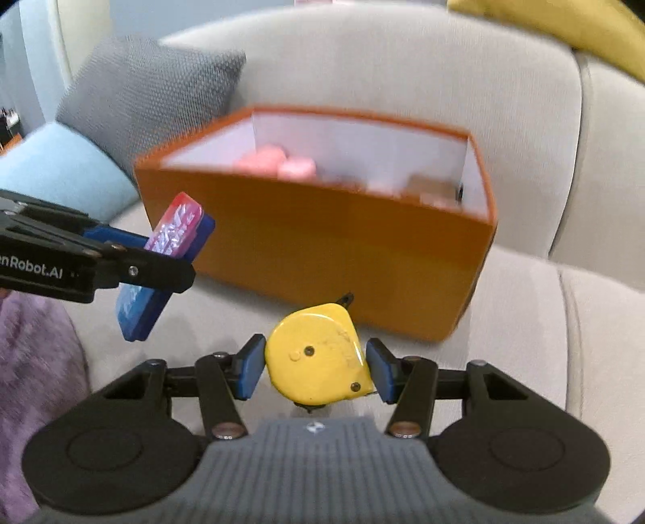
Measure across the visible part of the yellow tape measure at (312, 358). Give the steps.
Real size ≈ 4.1 cm
Edge pixels: (268, 372), (360, 345)
Size in pixels = sqrt((360 - 268)^2 + (372 - 345)^2) = 96 px
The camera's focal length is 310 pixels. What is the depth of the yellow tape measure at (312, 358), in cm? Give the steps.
Depth = focal length * real size / size in pixels = 310 * 4.1 / 96 = 13.2 cm
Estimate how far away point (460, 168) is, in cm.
33.9
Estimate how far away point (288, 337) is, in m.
0.129
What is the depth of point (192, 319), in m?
0.276
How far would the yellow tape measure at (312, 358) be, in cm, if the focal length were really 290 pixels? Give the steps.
Depth = focal length * real size / size in pixels = 290 * 4.1 / 96 = 12.4 cm
